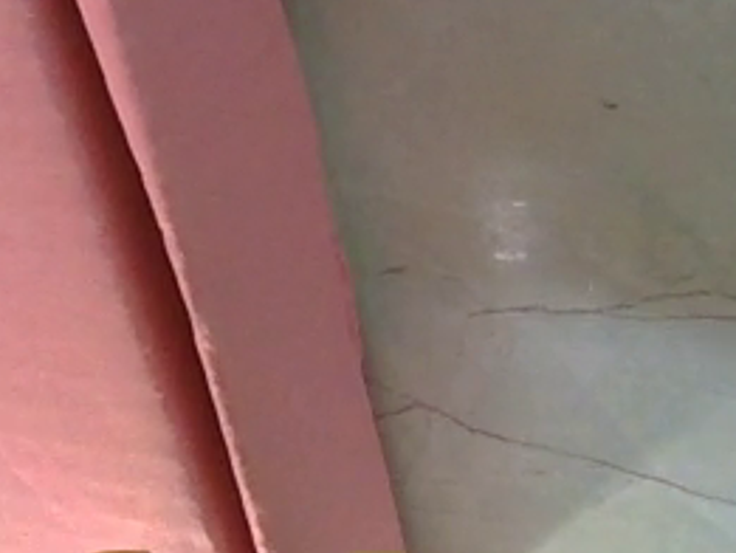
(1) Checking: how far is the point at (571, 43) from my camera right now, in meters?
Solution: The point at (571, 43) sits about 0.092 meters away.
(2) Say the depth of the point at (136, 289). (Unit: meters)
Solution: Around 0.094 meters.
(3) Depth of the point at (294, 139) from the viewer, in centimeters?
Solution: The depth is 10.3 centimeters.
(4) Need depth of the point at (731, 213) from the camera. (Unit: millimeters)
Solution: I'd estimate 96 millimeters.
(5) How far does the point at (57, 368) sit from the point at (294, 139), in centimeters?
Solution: I'd say 3.1 centimeters.
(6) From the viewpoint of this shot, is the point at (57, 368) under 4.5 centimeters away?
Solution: no
